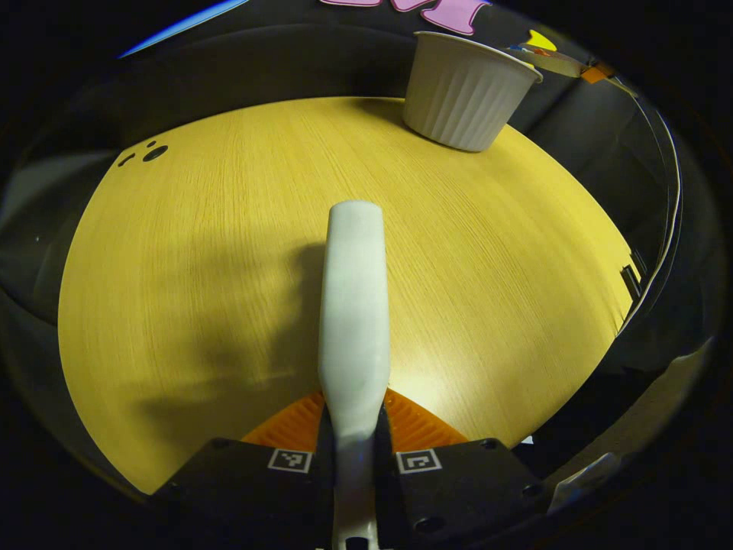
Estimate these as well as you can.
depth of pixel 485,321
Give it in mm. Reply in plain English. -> Pixel 485,321 lies at roughly 193 mm from the camera.
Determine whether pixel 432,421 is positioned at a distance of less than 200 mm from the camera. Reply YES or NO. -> YES.
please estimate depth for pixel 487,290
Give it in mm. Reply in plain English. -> Looking through the camera, pixel 487,290 is about 207 mm away.
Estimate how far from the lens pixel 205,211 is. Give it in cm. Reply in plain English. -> Looking through the camera, pixel 205,211 is about 19.2 cm away.
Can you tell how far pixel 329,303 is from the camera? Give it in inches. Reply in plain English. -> Along the camera's viewing axis, pixel 329,303 is 4.4 in out.
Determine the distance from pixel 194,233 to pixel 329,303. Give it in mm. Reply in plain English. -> distance from pixel 194,233 to pixel 329,303 is roughly 166 mm
